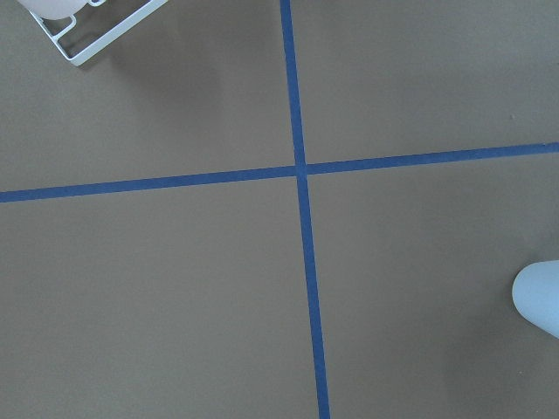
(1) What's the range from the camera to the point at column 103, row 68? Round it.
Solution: 39 centimeters.
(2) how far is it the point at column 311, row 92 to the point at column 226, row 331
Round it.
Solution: 24 centimeters.
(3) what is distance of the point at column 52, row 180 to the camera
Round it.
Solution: 39 centimeters.
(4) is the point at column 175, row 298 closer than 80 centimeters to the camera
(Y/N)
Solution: Y.
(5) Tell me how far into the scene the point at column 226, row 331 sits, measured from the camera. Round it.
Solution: 38 centimeters.
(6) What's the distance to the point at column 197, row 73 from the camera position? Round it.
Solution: 39 centimeters.
